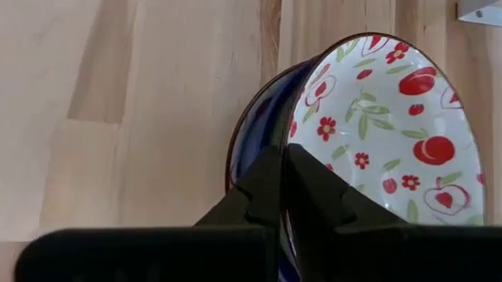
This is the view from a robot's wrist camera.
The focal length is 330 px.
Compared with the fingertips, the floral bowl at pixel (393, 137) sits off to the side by 5.7 cm to the right.
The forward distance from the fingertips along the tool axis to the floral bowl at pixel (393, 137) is 4.5 cm.
